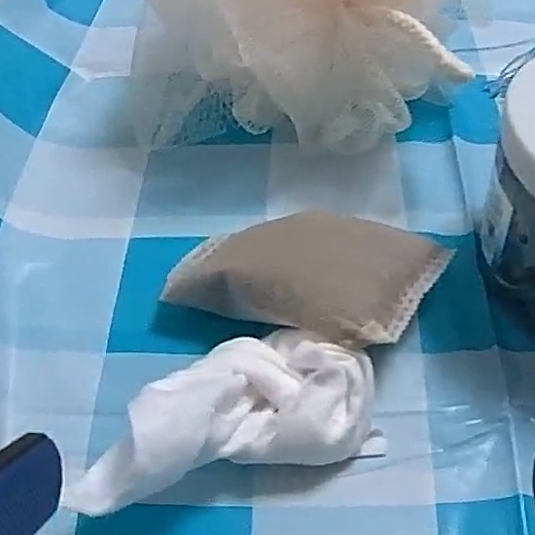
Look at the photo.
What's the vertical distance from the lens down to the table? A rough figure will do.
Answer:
211 millimeters
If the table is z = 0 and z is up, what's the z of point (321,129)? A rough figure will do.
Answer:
23 millimeters
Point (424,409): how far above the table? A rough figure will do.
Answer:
0 millimeters
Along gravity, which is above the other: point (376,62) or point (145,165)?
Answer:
point (376,62)
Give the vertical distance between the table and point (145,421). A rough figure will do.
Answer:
51 millimeters
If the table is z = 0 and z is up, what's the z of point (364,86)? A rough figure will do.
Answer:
43 millimeters
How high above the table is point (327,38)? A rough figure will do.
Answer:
59 millimeters
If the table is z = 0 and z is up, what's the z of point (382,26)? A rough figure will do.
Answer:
60 millimeters
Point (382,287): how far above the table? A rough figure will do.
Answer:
25 millimeters
